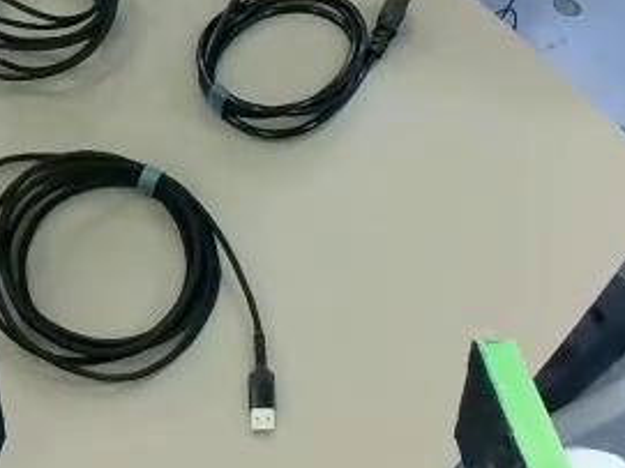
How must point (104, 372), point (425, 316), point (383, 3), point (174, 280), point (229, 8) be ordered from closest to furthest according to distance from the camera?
1. point (104, 372)
2. point (174, 280)
3. point (425, 316)
4. point (229, 8)
5. point (383, 3)

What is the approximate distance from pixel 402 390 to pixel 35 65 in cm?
32.2

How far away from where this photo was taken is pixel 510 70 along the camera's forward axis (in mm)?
652

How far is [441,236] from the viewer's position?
563 mm

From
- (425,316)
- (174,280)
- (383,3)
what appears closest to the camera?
(174,280)

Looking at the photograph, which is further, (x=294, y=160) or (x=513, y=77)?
(x=513, y=77)

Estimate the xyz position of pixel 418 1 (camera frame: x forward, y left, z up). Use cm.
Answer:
(65.9, -8.8, 18.6)

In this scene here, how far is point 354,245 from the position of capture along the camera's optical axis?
542 mm

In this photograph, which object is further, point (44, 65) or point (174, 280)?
point (44, 65)

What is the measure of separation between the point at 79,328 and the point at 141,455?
0.082 m

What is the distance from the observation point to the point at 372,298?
20.77 inches

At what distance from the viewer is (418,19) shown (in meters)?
0.651

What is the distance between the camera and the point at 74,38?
21.28 inches

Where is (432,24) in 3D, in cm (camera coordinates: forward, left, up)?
(65.3, -9.8, 16.5)

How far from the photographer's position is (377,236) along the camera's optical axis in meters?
0.549

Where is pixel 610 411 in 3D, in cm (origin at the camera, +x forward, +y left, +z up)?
(120.9, -45.3, -27.4)

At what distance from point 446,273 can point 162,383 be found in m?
0.200

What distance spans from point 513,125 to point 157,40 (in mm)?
273

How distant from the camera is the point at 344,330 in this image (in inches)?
20.19

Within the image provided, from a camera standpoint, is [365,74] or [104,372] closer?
[104,372]

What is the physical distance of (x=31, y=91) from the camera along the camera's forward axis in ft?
1.739

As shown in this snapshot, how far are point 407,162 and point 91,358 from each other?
0.842 feet

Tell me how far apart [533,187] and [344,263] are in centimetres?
16.5
